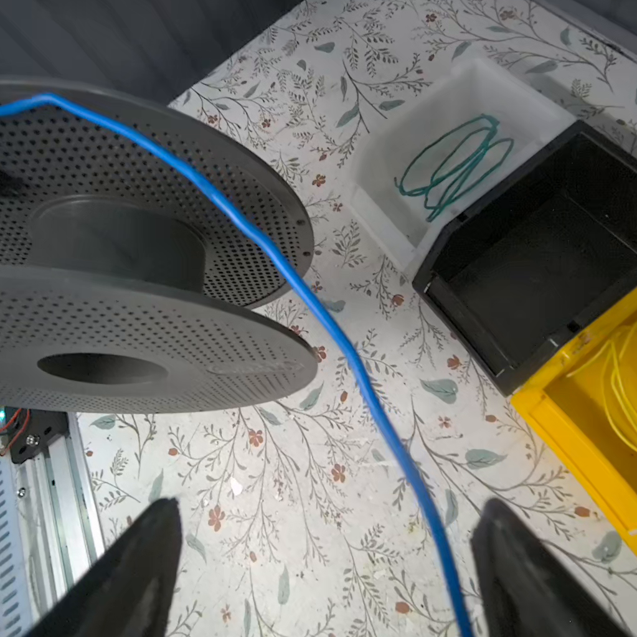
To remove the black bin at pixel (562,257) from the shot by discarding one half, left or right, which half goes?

Right

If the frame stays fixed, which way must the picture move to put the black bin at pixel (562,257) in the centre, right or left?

Left

